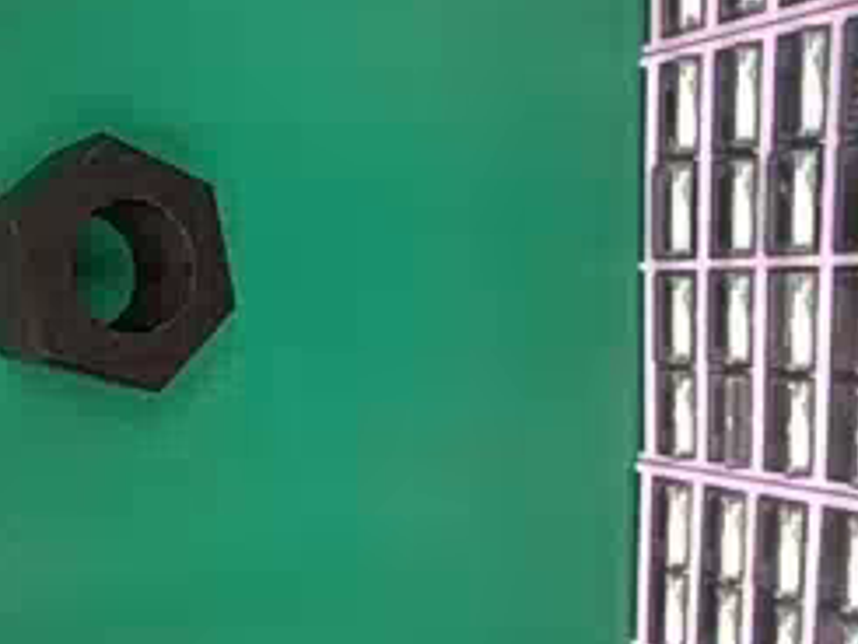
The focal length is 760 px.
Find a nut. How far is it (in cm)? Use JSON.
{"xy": [194, 281], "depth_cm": 29.7}
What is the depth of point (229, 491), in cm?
38.0
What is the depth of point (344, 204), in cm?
41.5
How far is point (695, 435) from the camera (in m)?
0.603
